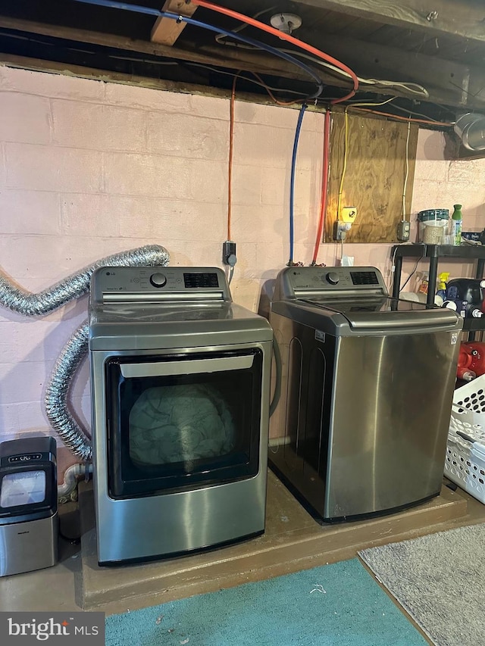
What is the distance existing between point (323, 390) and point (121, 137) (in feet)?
4.53

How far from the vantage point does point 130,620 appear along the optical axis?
1418 mm

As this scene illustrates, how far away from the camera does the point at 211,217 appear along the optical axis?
2.12m

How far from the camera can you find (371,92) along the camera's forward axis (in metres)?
2.29

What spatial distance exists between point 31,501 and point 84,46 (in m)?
1.81

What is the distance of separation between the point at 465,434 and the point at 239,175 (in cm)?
168

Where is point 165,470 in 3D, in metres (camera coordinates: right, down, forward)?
(-0.26, 0.51, 1.50)

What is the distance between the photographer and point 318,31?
190 centimetres

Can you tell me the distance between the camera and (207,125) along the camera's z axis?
2.04 meters

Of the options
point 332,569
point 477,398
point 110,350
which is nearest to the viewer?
point 110,350

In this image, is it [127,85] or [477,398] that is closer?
[127,85]

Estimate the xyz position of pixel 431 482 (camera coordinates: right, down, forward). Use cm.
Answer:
(83, 70, 192)

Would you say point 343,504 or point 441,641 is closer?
point 441,641

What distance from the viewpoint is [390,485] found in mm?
1809

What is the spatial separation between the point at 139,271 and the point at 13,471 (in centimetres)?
90

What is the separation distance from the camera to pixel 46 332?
1914 millimetres

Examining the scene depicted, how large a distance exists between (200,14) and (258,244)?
1.00 m

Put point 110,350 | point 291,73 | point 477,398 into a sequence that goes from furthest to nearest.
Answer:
point 477,398 → point 291,73 → point 110,350

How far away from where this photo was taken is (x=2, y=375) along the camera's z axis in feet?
6.18

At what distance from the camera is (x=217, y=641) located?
1.36 m

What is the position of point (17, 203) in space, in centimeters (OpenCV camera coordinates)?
(-93, -49, 180)

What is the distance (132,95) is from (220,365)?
1276mm

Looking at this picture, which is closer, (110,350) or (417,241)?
(110,350)
